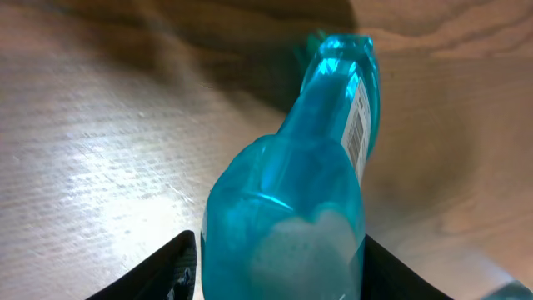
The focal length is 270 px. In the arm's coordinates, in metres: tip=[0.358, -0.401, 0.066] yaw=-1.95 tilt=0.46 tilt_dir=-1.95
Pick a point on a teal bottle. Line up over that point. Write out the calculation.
Teal bottle: at (284, 224)
Spot straight below the gripper: (210, 159)
Offset right in the image: about -0.002 m
Offset up in the image: about 0.025 m (measured in the arm's xy plane; from this camera angle, the point appears below the landing spot)
Image right, in the arm's axes = (cos(yaw), sin(yaw)) = (cos(-1.95), sin(-1.95)) = (-0.370, -0.929)
Image up, in the arm's axes = (-sin(yaw), cos(yaw)) = (0.929, -0.370)
Move = offset right * image right + offset up * image up = -0.002 * (-0.370, -0.929) + 0.025 * (0.929, -0.370) = (0.024, -0.007) m
Goal = tip + move = (0.358, -0.401) + (0.024, -0.007) = (0.382, -0.408) m
Length of the move = sqrt(0.024^2 + (-0.007)^2) = 0.025 m
Lined up to begin with (within 0.02 m)? 0.025 >= 0.02, so no
